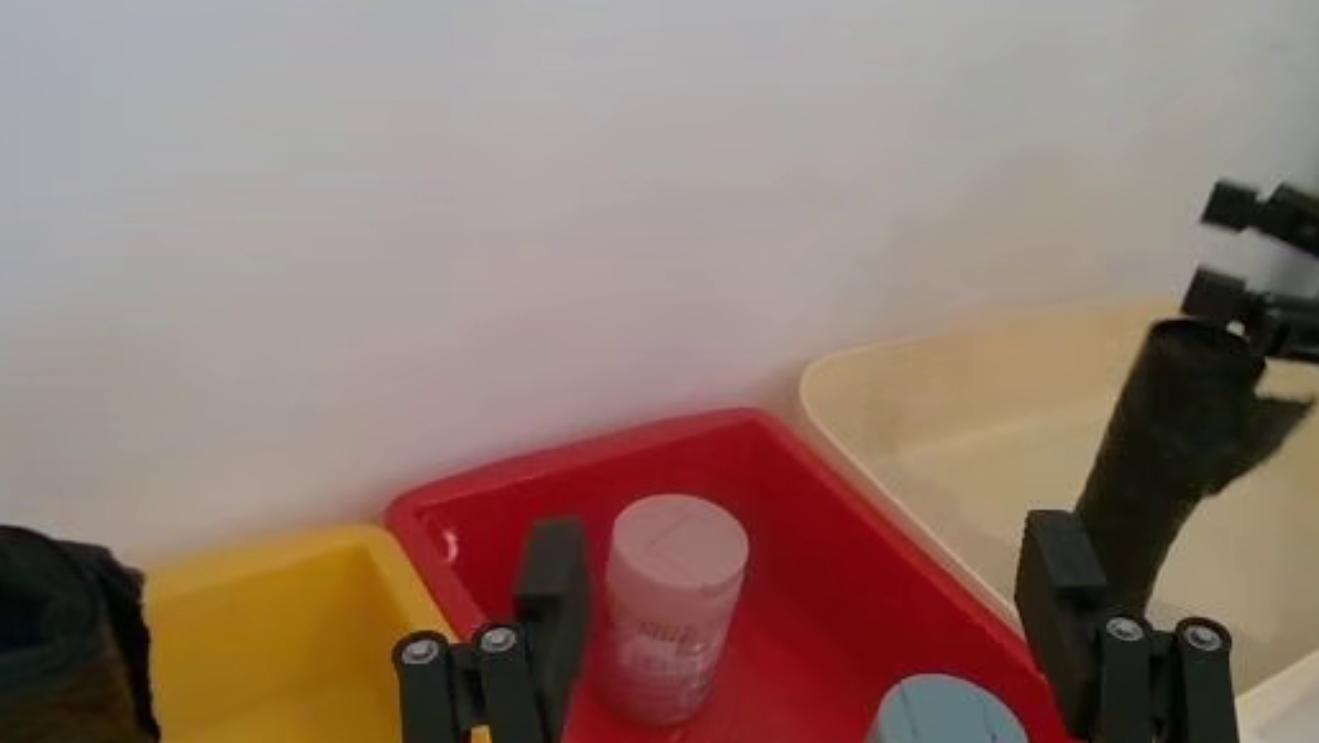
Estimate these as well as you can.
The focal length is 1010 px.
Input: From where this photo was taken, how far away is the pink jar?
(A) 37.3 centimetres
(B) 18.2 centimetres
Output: A
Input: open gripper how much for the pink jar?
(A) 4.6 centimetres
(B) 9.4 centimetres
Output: A
